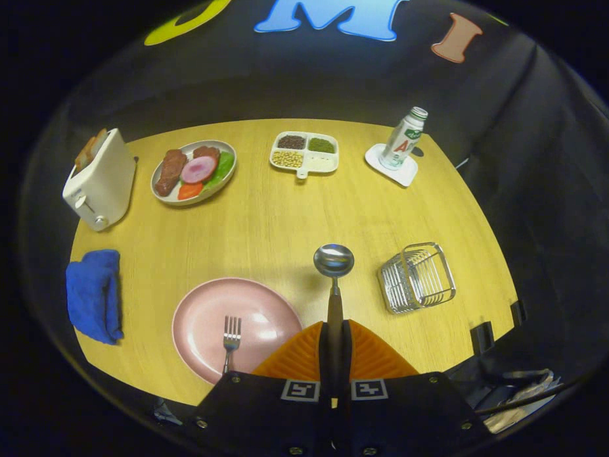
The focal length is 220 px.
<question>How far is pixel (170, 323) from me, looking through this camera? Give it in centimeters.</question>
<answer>Roughly 26.4 cm from the viewpoint.</answer>
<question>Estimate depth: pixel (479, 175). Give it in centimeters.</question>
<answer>Estimated at 67.6 cm.</answer>
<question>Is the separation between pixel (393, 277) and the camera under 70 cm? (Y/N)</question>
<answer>Y</answer>
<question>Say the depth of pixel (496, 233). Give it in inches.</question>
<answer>It's 23.8 in away.</answer>
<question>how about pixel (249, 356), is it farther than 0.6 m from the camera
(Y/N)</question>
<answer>N</answer>
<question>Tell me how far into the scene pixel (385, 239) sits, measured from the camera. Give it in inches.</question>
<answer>Pixel (385, 239) sits about 15.6 in away.</answer>
